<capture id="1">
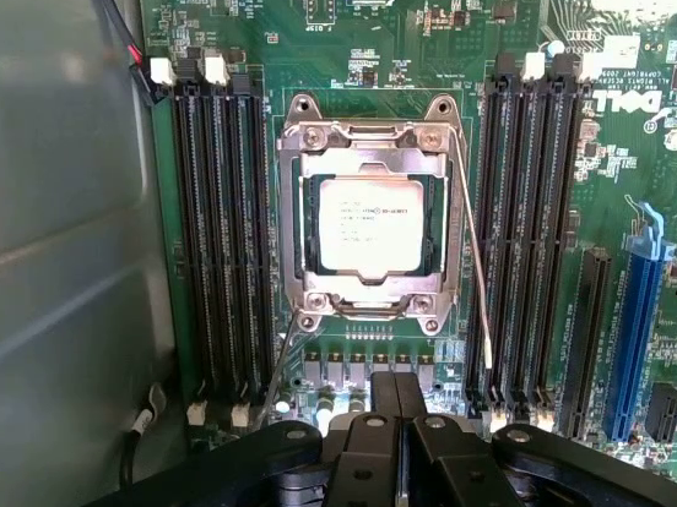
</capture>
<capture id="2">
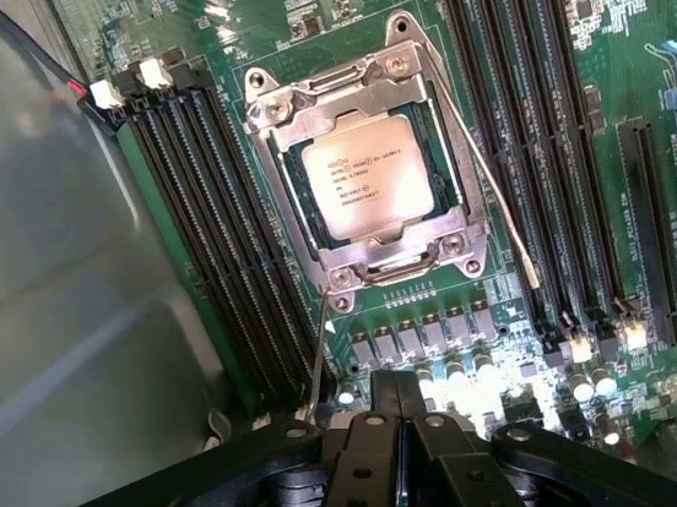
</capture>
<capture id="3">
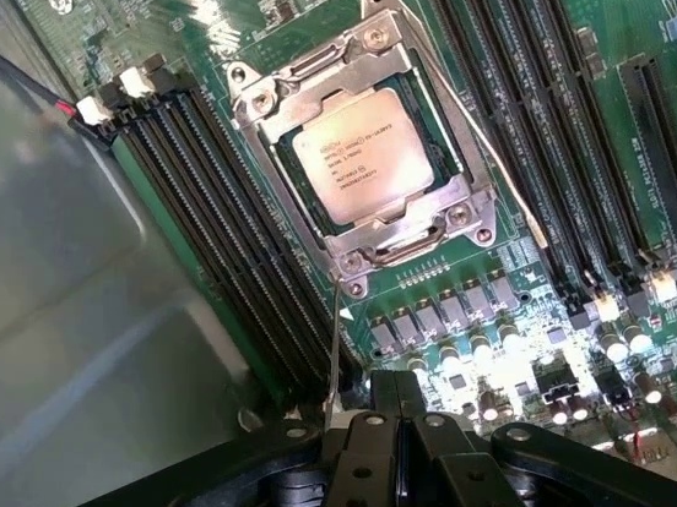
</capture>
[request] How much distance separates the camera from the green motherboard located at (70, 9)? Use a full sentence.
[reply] Measured from the camera, the green motherboard located at (70, 9) is 18.1 centimetres away.
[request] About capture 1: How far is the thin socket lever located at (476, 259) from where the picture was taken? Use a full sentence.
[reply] The camera is separated from the thin socket lever located at (476, 259) by 20.1 centimetres.
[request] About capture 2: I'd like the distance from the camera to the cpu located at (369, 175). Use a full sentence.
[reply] Relative to the camera, the cpu located at (369, 175) sits at a depth of 18.1 centimetres.
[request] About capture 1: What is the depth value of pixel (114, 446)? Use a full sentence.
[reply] The camera depth at pixel (114, 446) is 19.0 centimetres.
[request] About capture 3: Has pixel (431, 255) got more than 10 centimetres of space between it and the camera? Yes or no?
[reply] Yes.
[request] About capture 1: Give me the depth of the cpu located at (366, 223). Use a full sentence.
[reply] The distance between the lens and the cpu located at (366, 223) is 20.0 centimetres.
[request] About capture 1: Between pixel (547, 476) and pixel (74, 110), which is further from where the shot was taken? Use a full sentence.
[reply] Between pixel (547, 476) and pixel (74, 110), the one that lies farther from the camera is pixel (74, 110).
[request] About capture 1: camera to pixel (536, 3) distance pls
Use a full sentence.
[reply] The camera sees pixel (536, 3) at a depth of 17.8 centimetres.
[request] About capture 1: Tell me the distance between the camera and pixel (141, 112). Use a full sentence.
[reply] The z-distance from the camera to pixel (141, 112) is 19.7 centimetres.
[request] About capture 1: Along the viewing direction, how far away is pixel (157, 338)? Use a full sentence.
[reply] Looking through the camera, pixel (157, 338) is about 22.4 centimetres away.
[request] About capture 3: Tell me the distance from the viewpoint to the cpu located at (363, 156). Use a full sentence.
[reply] The distance from the camera to the cpu located at (363, 156) comes out to 17.6 centimetres.
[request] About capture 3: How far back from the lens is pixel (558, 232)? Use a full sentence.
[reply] The distance from the camera to pixel (558, 232) comes out to 17.9 centimetres.
